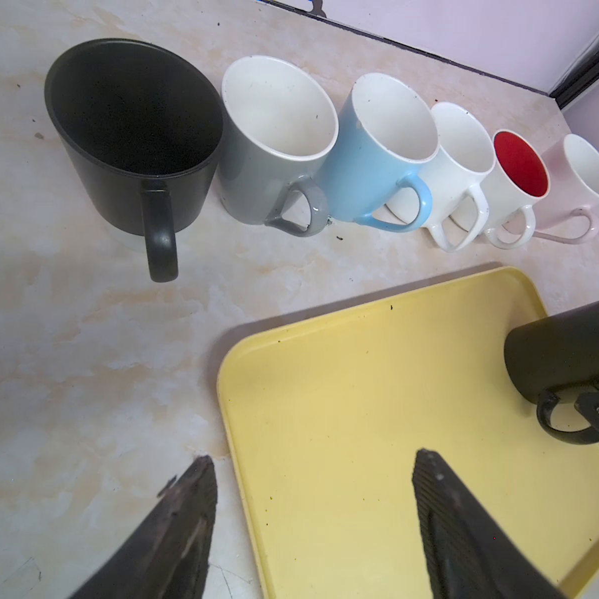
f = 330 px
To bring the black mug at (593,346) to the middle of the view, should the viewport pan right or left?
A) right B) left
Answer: A)
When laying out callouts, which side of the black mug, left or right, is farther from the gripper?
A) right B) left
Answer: A)
